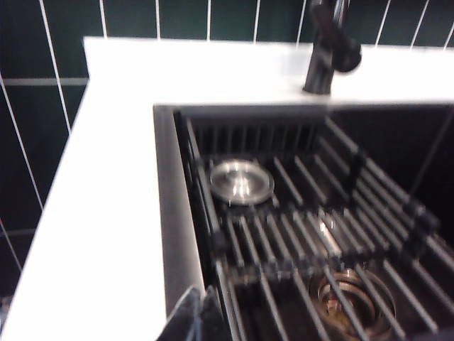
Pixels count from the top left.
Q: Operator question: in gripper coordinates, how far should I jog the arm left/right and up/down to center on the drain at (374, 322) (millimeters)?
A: Right by 129 mm, down by 170 mm
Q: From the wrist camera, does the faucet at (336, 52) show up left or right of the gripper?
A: Right
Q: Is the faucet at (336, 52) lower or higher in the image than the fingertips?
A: Higher
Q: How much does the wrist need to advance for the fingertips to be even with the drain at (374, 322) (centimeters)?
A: 11.7 cm
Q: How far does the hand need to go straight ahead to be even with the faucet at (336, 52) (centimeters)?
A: 38.2 cm
